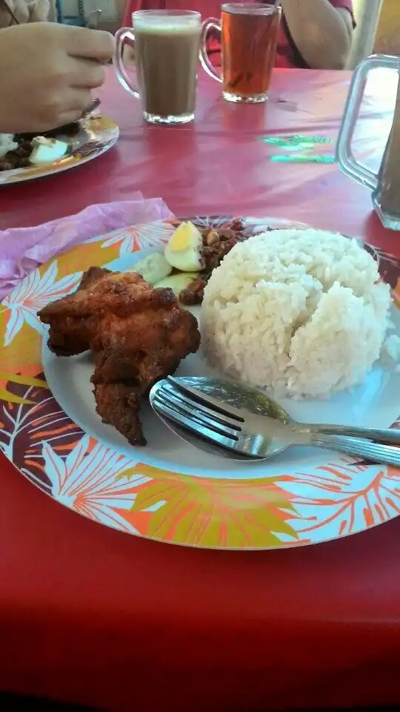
(1) Quick check: width of the boiled egg half at <185, 248>?
Solution: 0.026 metres
(2) Could you tell me the width of the fried chicken piece at <123, 340>?
Solution: 0.079 metres
(3) check: width of the glass mug at <162, 63> < 0.07 metres? Yes or no?
Solution: no
(4) How far off is the glass mug at <162, 63> from whoever took this picture?
Solution: 0.784 metres
(5) Of the boiled egg half at <185, 248> and the fried chicken piece at <123, 340>, which lies nearer to the camera?
Solution: the fried chicken piece
